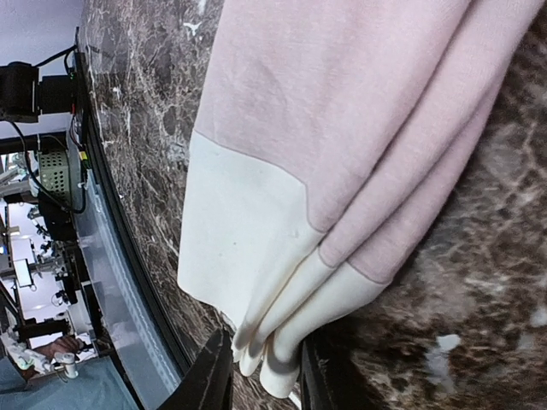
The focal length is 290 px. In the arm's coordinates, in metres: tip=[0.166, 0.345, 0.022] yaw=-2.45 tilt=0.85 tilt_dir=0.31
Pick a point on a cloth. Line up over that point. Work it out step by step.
Cloth: at (343, 115)
Where the gripper would land: (266, 353)
Offset right in the picture: about 0.025 m
Offset up in the picture: about 0.076 m
Picture right, in the arm's axes = (cos(yaw), sin(yaw)) = (cos(-2.45), sin(-2.45)) = (-0.770, -0.638)
Picture up, in the arm's axes = (-sin(yaw), cos(yaw)) = (0.638, -0.770)
Move = offset right * picture right + offset up * picture up = 0.025 * (-0.770, -0.638) + 0.076 * (0.638, -0.770) = (0.029, -0.074) m
Target = tip + move = (0.166, 0.345) + (0.029, -0.074) = (0.195, 0.271) m
Length of the move = sqrt(0.029^2 + (-0.074)^2) = 0.079 m
Lined up to begin with (within 0.02 m)? 0.079 >= 0.02, so no
